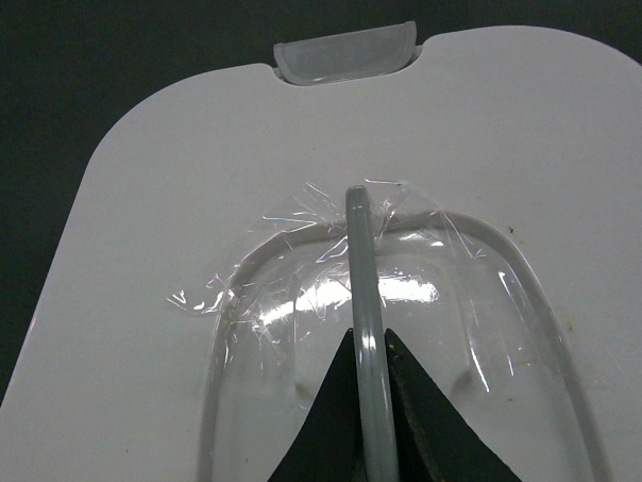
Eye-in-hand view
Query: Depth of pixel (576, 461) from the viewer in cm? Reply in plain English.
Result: 9.9 centimeters, roughly.
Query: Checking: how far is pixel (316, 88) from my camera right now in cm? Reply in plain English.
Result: 18.3 centimeters from the camera.
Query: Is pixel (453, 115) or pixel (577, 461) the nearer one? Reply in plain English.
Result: The closer one is pixel (577, 461).
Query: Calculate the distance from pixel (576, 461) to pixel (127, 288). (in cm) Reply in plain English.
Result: About 14.1 centimeters.
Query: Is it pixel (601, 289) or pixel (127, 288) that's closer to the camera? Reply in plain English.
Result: Pixel (601, 289) is closer.
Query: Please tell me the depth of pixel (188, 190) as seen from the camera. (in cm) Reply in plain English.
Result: Approximately 16.7 centimeters.
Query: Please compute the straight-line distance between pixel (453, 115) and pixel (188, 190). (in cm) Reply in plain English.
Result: approx 10.6 centimeters
